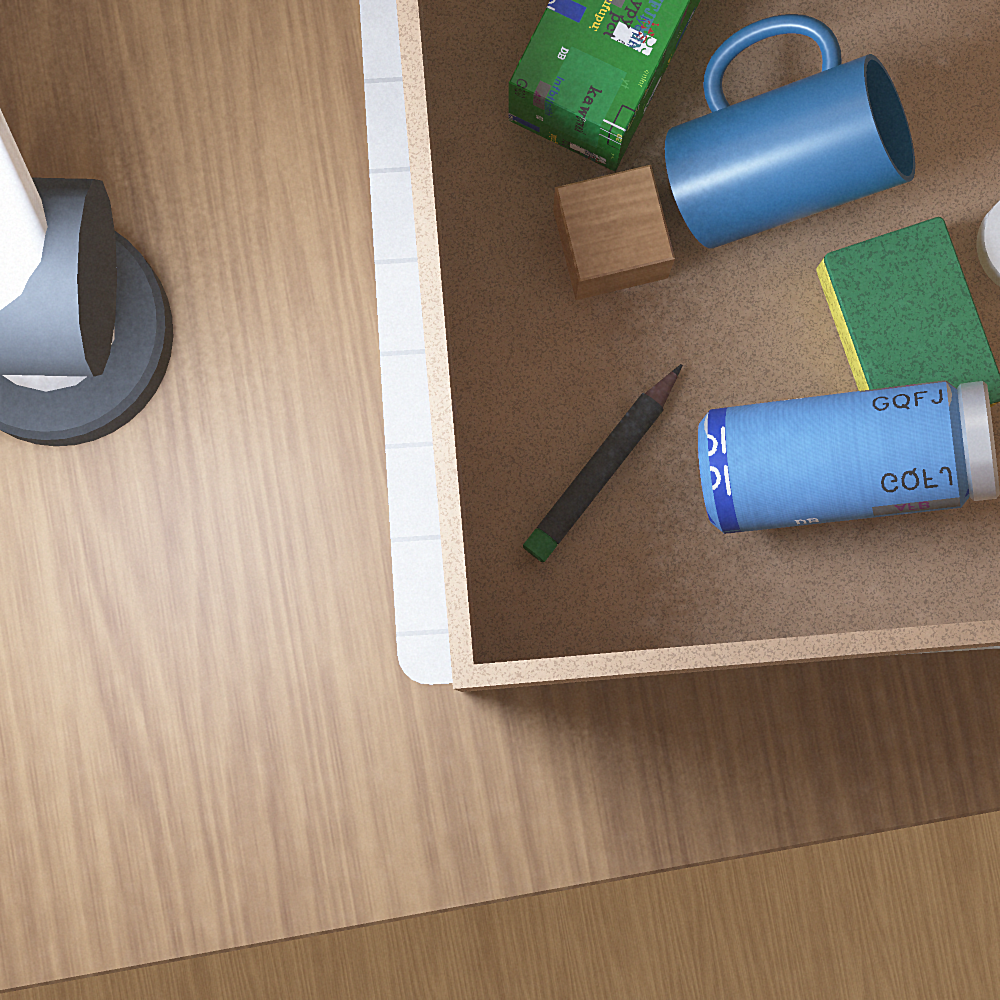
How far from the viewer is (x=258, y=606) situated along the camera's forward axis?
113.1 cm

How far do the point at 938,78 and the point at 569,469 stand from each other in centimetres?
30.0

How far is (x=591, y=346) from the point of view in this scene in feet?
3.74

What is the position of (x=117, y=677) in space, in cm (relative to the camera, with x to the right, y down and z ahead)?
(-20.7, 9.6, 112.8)

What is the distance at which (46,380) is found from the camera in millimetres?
1080

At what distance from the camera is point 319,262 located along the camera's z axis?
1150 mm

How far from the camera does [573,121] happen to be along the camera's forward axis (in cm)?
109.5

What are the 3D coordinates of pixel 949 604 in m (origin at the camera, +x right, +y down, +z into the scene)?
(0.243, 0.057, 1.126)

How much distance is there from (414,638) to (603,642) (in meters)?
0.10

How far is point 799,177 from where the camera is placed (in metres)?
1.06

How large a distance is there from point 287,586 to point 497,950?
2.502 ft

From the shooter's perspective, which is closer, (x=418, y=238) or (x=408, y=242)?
(x=418, y=238)

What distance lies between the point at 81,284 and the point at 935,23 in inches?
20.04

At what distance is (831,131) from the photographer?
1048 millimetres

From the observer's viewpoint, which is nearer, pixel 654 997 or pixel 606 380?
pixel 606 380

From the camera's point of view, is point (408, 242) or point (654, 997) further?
point (654, 997)

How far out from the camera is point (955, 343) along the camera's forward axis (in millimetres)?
1107
